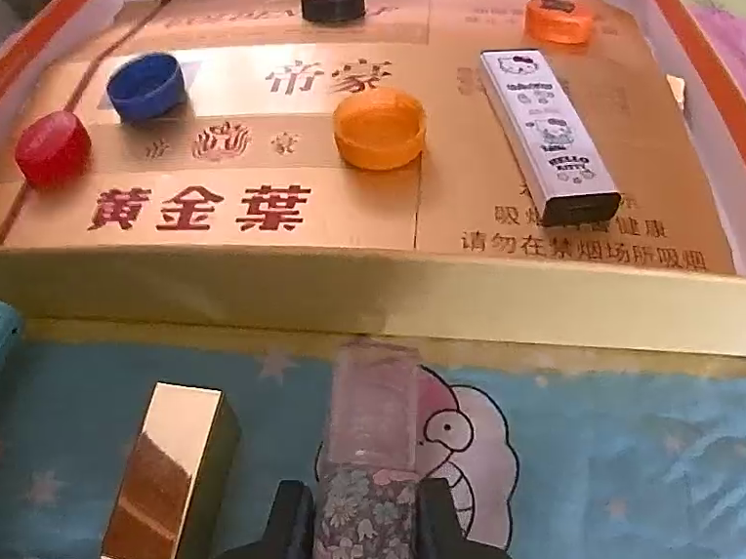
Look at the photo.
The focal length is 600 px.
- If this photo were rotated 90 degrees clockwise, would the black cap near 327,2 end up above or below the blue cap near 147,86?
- Below
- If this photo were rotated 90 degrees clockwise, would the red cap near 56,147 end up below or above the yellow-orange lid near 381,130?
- Above
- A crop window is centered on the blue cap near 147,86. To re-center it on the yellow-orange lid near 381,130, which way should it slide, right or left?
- Right
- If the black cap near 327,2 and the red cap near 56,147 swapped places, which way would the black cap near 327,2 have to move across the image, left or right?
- Left
